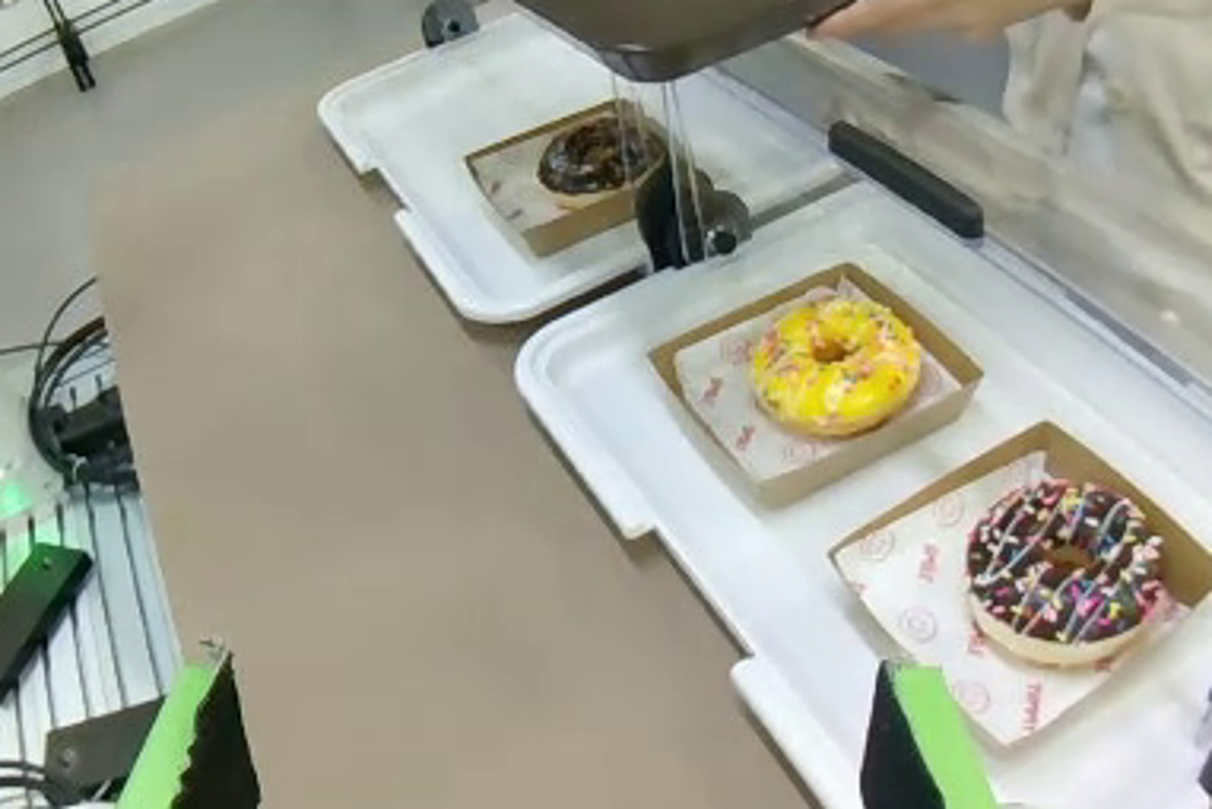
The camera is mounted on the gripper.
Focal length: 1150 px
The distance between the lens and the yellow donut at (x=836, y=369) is 603 mm.
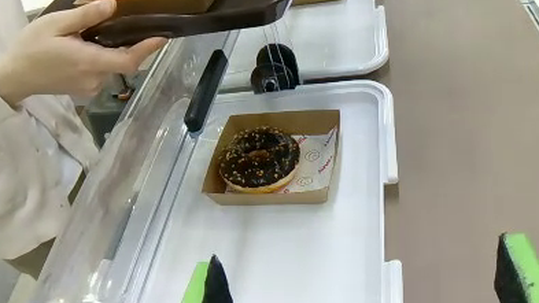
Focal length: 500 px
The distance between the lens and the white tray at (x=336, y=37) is 772 mm.
